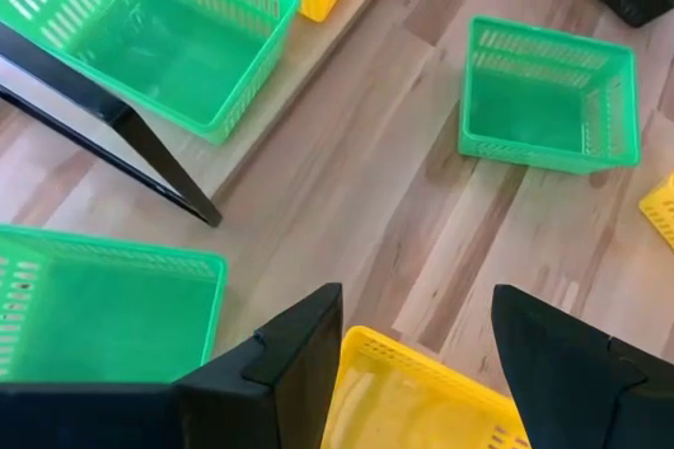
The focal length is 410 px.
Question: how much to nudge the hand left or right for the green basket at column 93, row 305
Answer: Left: 226 millimetres

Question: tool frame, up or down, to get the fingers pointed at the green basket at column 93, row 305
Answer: Down

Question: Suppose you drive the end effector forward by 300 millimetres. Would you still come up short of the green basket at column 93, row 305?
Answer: No

